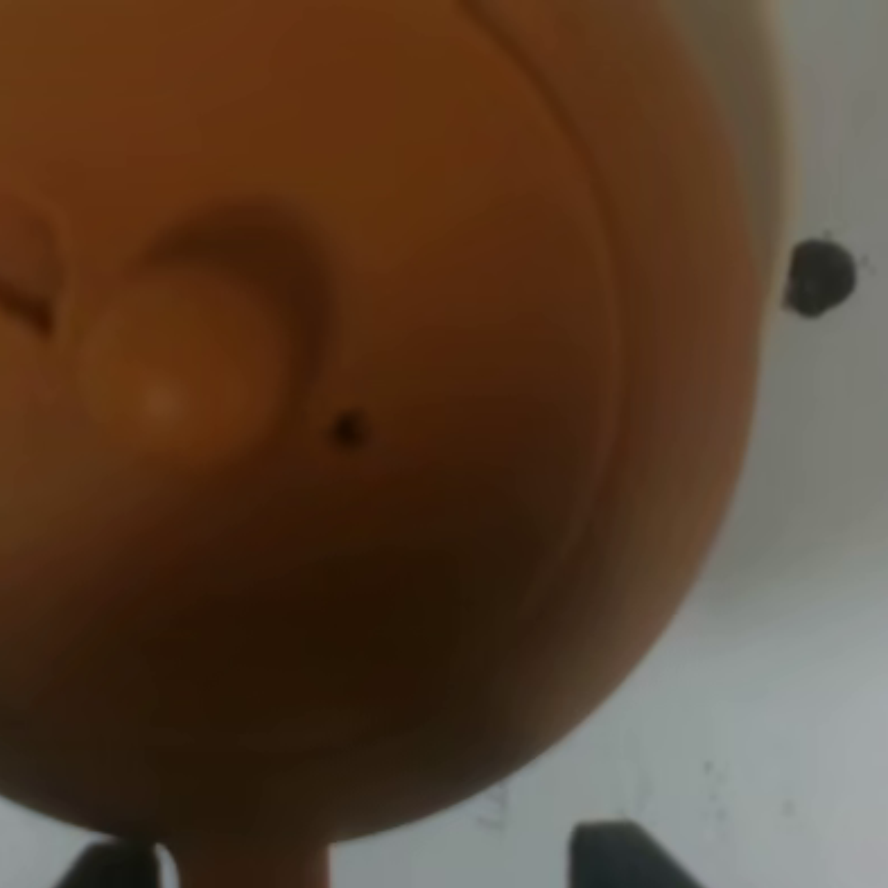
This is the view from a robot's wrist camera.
[request] The smooth rounded knob seen at x=188, y=355 — how wide is it in reality? Reply in plain English.
[reply] The physical width of the smooth rounded knob seen at x=188, y=355 comes out to 0.5 in.
[request] Find the depth of the smooth rounded knob seen at x=188, y=355. Reply in plain English.
[reply] The distance between the lens and the smooth rounded knob seen at x=188, y=355 is 3.4 in.
